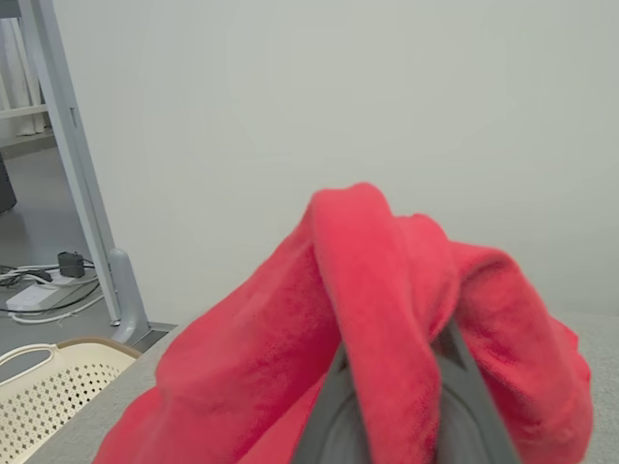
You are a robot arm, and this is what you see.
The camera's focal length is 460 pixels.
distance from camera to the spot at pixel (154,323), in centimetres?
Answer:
105.9 centimetres from the camera.
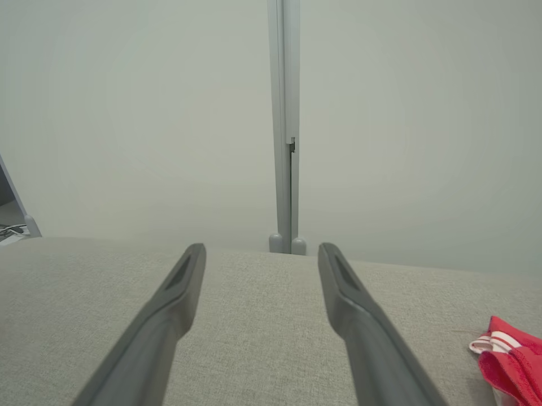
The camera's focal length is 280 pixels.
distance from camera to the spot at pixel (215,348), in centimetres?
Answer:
27.0 centimetres from the camera.
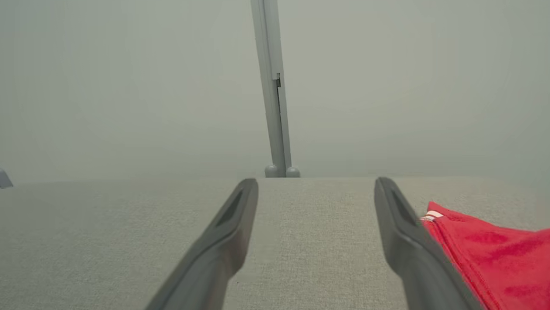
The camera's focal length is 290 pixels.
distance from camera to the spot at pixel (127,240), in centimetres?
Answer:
39.6 centimetres from the camera.
